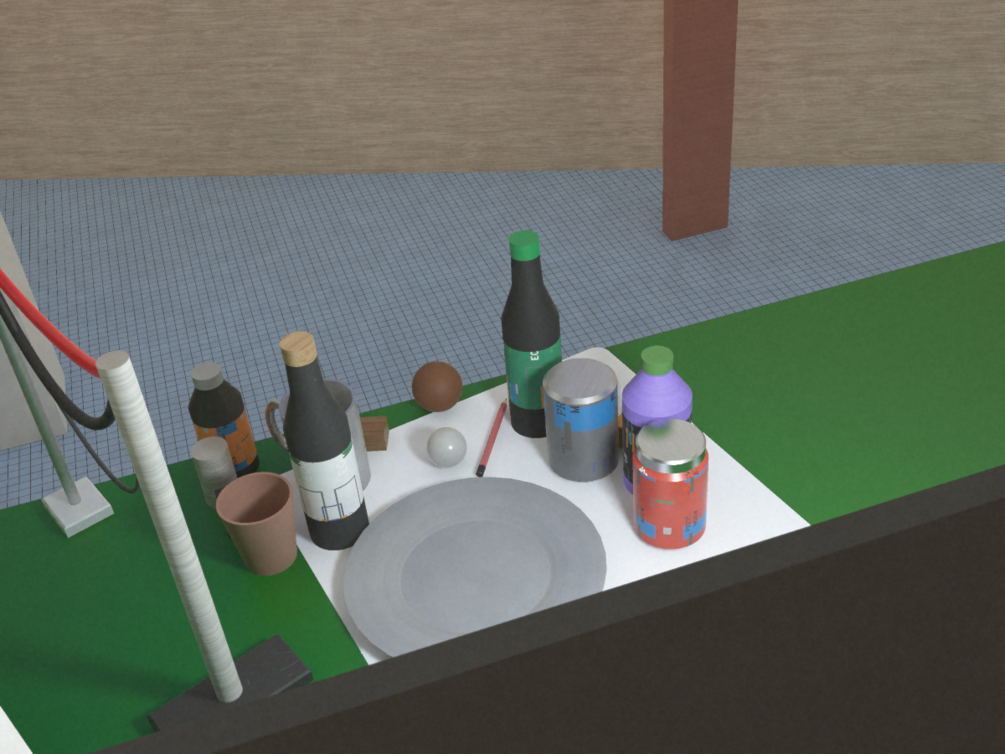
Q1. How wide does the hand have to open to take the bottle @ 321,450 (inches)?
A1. About 2.3 inches

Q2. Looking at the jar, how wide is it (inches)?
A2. About 2.6 inches

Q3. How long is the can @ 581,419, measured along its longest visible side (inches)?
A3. About 5.0 inches

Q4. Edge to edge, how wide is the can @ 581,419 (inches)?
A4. About 2.8 inches

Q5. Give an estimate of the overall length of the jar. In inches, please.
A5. About 4.9 inches

